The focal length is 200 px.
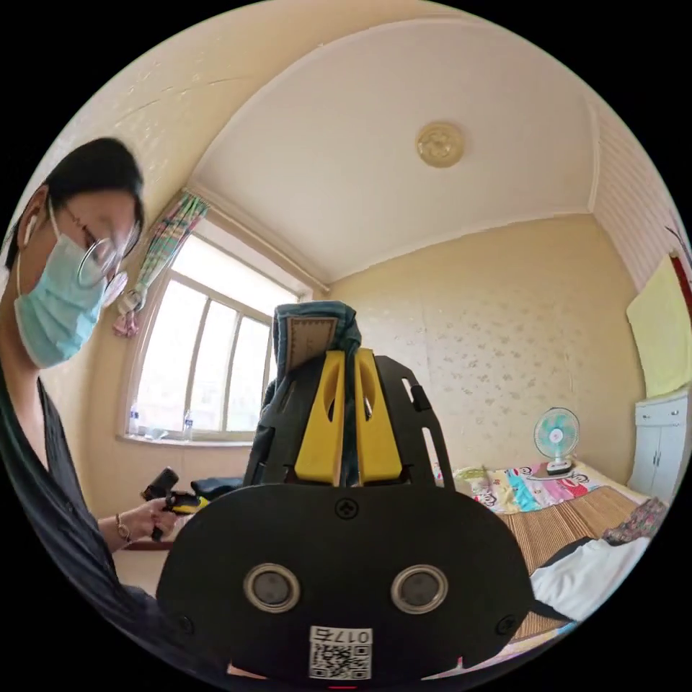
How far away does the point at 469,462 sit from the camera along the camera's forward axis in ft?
5.55

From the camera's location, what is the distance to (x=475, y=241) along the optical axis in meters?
2.14

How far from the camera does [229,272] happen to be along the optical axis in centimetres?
234.1

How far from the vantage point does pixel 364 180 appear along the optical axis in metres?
1.82

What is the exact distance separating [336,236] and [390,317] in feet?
4.62

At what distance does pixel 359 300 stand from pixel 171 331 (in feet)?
8.39

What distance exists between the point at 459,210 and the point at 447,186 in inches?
15.51

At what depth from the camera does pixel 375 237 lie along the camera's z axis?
2.63 meters

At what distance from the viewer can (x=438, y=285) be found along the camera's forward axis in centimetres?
236.4

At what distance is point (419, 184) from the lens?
177.7cm

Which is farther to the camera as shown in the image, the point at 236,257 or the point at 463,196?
the point at 236,257

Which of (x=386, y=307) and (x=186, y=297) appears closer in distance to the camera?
(x=186, y=297)

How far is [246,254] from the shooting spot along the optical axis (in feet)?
8.01

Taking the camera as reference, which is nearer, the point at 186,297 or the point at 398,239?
the point at 186,297

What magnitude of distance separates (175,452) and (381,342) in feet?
8.73

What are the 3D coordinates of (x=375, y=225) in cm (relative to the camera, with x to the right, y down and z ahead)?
(43.8, -173.3, 243.6)

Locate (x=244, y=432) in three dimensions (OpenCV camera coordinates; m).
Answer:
(-1.162, 0.929, 2.078)

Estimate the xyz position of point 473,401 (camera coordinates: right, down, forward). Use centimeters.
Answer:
(136.9, 51.1, 185.2)

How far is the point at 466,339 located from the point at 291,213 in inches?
106.29

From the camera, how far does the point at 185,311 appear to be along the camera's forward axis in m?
1.79

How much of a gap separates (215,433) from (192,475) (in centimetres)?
51.6
